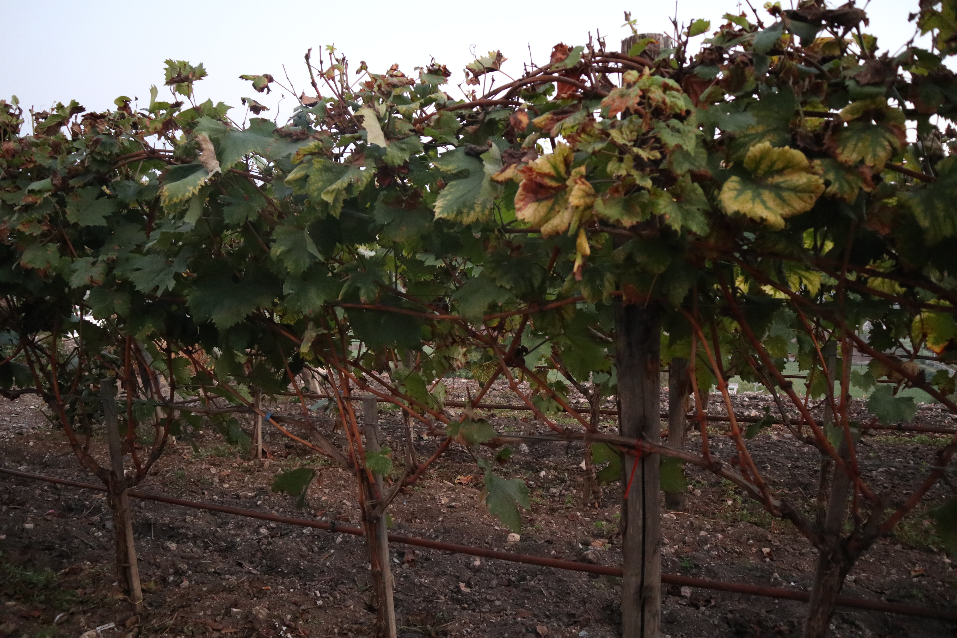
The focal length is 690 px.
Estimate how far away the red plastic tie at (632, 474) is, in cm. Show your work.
Endpoints: (640, 448), (625, 499)
Real span: about 13.1 cm
Apparent span = sqrt((640 - 625)^2 + (499 - 448)^2) = 53 px
Distance = focal length * real span / apparent span = 690 * 13.1 / 53 = 170.5 cm
